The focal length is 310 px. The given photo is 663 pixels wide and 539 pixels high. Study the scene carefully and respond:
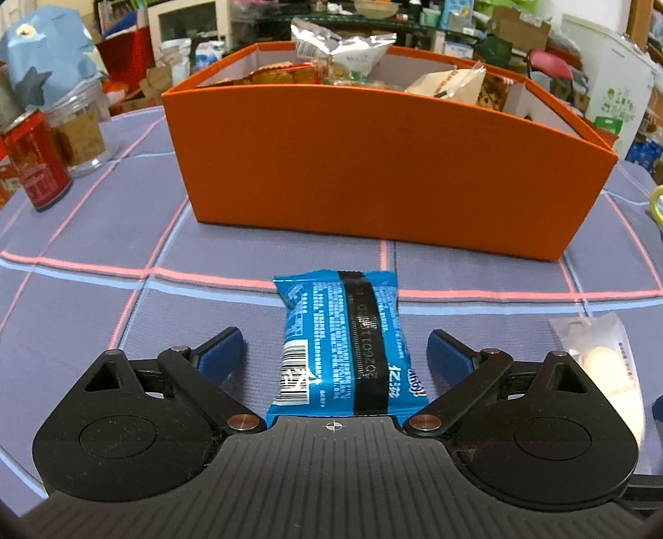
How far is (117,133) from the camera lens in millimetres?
353

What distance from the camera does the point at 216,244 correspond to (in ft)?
0.668

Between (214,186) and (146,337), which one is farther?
(214,186)

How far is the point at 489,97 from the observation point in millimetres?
243

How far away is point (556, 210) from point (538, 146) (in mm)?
56

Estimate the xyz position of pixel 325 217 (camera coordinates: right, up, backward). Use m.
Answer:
(-0.008, 0.027, -0.195)

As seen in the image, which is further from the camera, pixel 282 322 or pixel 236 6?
pixel 236 6

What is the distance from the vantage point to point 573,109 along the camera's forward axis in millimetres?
982

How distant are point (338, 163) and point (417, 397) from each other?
0.125 m

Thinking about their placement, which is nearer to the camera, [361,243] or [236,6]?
[361,243]

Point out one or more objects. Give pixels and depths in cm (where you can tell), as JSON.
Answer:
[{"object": "blue snack packet", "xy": [345, 344], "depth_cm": 13.3}, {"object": "clear jar", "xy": [80, 133]}, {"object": "orange box", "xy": [381, 174], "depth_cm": 16.7}, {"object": "red can", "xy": [35, 161]}]

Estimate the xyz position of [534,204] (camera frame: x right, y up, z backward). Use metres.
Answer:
(0.127, 0.036, -0.170)

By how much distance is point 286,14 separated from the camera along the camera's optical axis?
1150mm

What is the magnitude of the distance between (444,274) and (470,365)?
0.101 metres

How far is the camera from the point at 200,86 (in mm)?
174

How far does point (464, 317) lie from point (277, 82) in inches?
7.20

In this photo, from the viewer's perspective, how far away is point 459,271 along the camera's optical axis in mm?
196

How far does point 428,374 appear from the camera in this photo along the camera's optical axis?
14.9cm
